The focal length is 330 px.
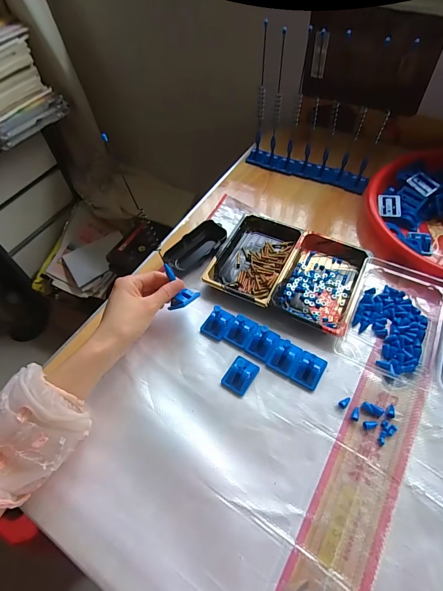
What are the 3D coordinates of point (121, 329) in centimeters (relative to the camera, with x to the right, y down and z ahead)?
(-11.7, 4.0, 39.0)

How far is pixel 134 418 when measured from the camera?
1.329 feet

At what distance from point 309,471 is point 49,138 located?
49.92 inches

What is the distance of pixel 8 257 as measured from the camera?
42.41 inches

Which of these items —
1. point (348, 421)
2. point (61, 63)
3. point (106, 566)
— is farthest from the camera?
point (61, 63)

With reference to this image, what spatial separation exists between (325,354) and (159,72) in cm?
103.3

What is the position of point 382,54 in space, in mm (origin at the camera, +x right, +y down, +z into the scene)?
(292, -437, 601)

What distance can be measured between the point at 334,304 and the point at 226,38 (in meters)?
0.93

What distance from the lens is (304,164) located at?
0.66 metres

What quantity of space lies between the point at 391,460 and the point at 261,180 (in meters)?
0.53

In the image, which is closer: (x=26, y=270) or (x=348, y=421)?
(x=348, y=421)

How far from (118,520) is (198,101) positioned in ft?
3.83

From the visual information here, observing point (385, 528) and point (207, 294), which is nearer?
point (385, 528)

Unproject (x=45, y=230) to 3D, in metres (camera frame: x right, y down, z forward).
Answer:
(-0.609, -0.225, 1.147)

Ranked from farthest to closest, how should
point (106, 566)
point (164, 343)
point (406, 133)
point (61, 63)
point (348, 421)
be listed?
point (61, 63), point (406, 133), point (164, 343), point (348, 421), point (106, 566)

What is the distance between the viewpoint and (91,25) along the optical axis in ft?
2.99

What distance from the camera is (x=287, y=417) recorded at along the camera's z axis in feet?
1.32

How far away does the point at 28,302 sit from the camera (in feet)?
4.37

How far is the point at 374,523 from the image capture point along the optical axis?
1.111 ft

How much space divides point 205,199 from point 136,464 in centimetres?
45.9

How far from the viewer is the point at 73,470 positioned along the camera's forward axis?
374 mm

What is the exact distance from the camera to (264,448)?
383 millimetres
